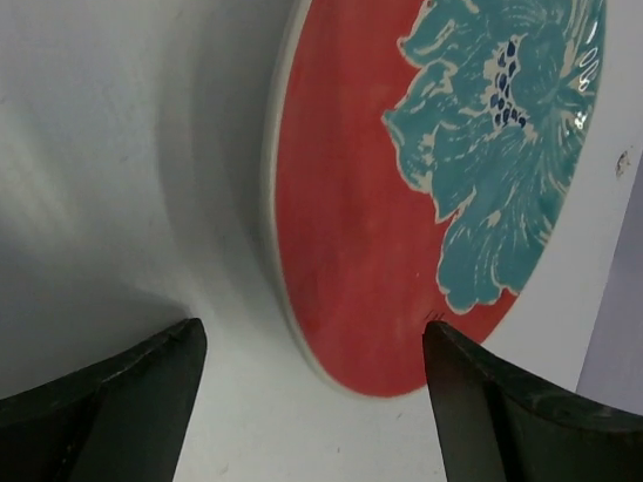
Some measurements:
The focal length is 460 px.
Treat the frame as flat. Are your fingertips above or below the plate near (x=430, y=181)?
Below.
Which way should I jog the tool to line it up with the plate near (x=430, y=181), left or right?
Right.
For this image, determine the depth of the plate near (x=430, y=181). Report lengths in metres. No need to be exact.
About 0.20m.
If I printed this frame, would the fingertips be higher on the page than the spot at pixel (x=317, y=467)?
Yes.
